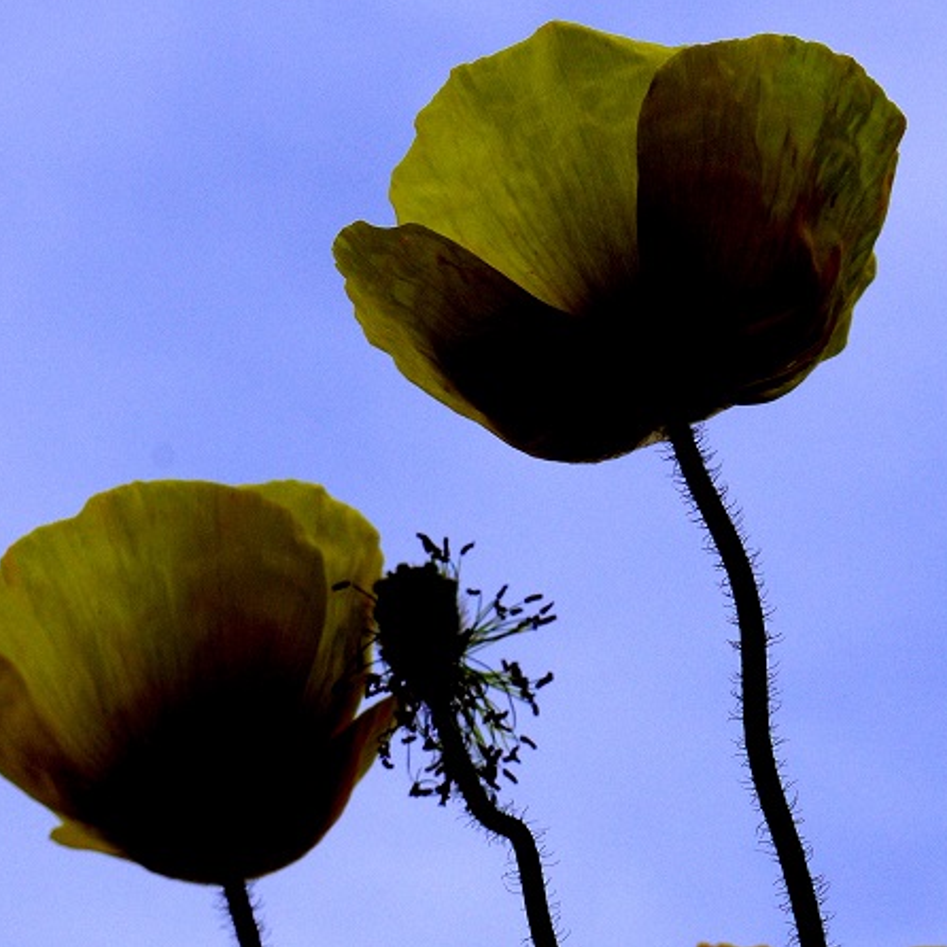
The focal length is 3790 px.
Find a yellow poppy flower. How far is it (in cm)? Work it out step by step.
Pixel: (627, 232)
Edge pixels: (362, 319), (897, 145)
Apparent span = sqrt((897 - 362)^2 + (319 - 145)^2) = 563 px
Actual span ≈ 5.5 cm
Distance from the camera = focal length * actual span / apparent span = 3790 * 5.5 / 563 = 37.0 cm
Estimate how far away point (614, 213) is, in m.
0.37
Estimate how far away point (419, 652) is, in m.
0.37
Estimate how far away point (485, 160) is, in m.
0.38
